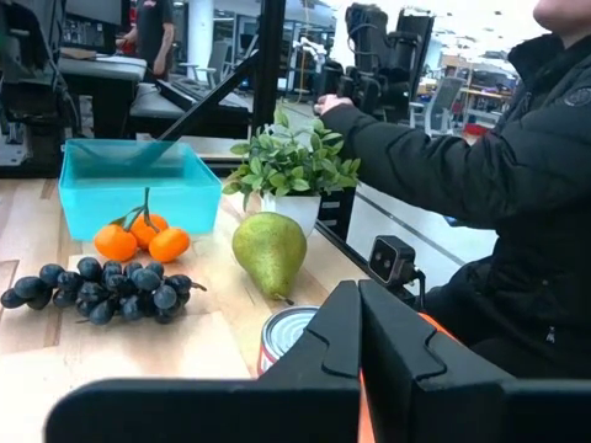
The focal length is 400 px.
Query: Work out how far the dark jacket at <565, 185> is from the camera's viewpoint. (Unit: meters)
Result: approximately 0.408 m
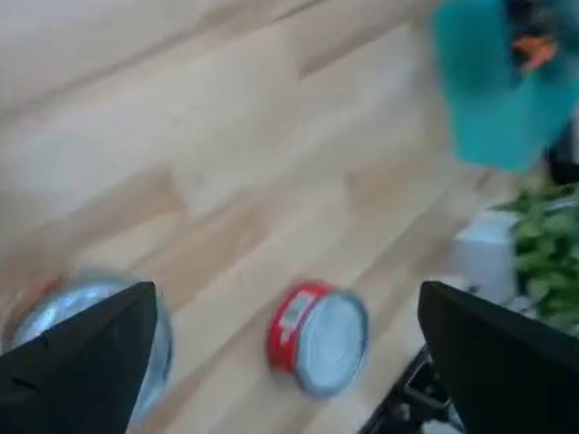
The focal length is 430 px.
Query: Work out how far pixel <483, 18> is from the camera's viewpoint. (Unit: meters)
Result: approximately 0.399 m
